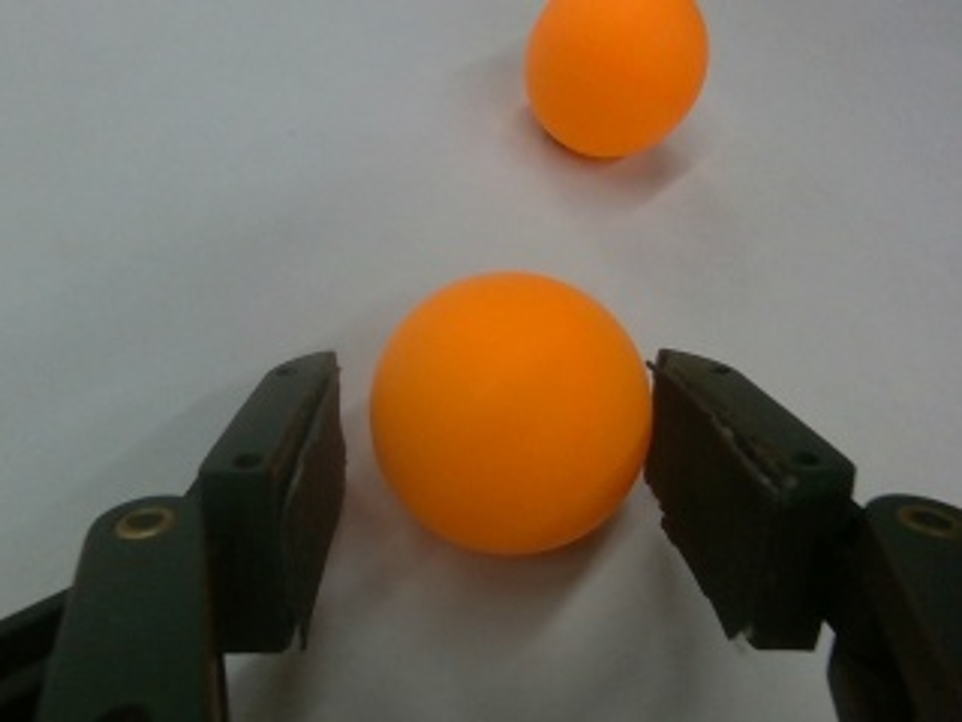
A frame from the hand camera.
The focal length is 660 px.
For a two-finger grasp, how wide is the orange ball located at (509, 392) in cm? Round it. Digits only.
Answer:
3
i need the depth for the orange ball located at (509, 392)
Measure in cm. Round it. Digits only.
Answer:
8
